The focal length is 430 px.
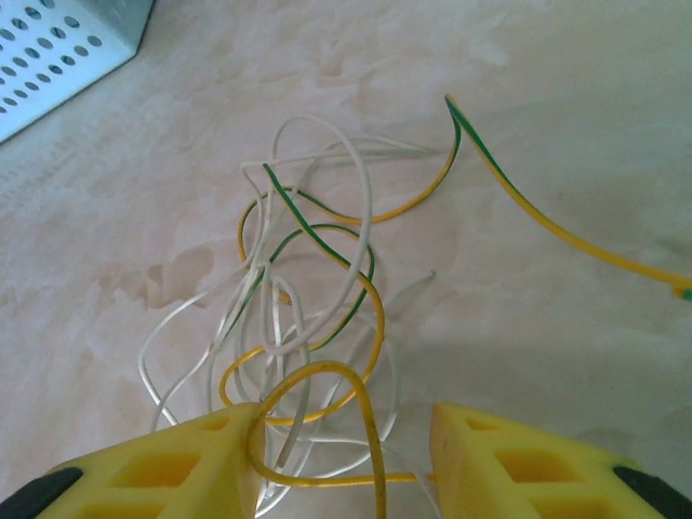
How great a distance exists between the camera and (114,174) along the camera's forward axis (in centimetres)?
24.3

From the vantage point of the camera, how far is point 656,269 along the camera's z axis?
93 mm

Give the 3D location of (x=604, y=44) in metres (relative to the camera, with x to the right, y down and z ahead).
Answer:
(0.076, -0.064, 0.123)

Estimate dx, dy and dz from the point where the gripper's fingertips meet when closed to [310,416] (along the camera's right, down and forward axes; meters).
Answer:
(-0.010, 0.007, 0.023)

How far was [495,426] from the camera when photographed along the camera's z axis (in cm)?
7.8

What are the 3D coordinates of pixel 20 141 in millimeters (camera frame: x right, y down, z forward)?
(-276, -104, 356)

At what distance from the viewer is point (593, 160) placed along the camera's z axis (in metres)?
0.11

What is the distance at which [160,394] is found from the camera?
15.2cm

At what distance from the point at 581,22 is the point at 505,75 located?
0.03 m

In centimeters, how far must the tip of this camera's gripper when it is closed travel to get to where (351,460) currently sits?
2.1

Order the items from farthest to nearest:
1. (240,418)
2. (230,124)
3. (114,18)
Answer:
(114,18), (230,124), (240,418)

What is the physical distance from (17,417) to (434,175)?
208 millimetres

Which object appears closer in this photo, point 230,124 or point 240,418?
point 240,418

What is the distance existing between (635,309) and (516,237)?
3.2 cm

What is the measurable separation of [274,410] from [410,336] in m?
0.05

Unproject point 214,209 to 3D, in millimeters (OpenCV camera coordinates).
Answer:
(-56, -24, 182)

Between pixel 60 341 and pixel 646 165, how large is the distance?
237mm

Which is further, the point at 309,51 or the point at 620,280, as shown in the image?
the point at 309,51

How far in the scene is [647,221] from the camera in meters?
0.10

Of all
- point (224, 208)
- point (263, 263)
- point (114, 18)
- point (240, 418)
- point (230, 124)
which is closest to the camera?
point (240, 418)

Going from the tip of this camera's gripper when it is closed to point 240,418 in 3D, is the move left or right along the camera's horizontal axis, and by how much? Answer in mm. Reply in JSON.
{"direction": "left", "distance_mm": 21}

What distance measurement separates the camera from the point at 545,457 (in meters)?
0.07

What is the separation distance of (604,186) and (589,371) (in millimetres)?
47

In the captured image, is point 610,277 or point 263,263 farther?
point 263,263

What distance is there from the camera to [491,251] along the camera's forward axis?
0.11 meters

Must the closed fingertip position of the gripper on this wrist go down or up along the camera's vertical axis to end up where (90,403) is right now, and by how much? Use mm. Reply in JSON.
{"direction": "down", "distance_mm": 21}

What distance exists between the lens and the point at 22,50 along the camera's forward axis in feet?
0.95
